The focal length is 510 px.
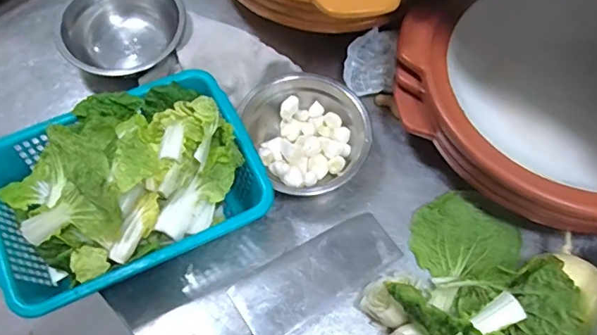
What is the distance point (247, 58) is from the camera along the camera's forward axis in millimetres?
717

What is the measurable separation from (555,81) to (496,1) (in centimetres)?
13.6

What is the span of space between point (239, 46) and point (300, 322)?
394 mm

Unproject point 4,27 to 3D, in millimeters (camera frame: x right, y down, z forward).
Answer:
(-441, -211, 776)

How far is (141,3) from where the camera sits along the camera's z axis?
72.2 centimetres

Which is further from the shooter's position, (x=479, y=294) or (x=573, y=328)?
(x=479, y=294)

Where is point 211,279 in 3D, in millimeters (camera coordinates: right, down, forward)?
(-107, 139, 629)

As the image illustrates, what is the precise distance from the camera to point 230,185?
0.585 meters

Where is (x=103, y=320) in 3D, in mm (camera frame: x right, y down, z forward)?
(-558, 439, 1463)

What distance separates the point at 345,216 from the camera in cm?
65.8

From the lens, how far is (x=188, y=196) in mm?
579

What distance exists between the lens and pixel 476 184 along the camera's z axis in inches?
24.92

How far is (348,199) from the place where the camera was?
66.8cm

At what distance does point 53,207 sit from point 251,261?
9.16 inches

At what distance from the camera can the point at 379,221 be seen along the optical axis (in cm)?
65.9

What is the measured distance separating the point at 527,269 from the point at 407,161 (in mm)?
223

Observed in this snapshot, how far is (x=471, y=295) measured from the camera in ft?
1.965

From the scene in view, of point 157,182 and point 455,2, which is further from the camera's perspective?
point 455,2

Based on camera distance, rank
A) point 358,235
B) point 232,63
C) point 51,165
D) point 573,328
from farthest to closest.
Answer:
point 232,63, point 358,235, point 51,165, point 573,328

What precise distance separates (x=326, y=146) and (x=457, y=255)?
216 mm

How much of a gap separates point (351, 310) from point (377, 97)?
305mm

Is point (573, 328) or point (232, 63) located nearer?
point (573, 328)

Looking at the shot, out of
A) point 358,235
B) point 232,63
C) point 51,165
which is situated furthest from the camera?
point 232,63
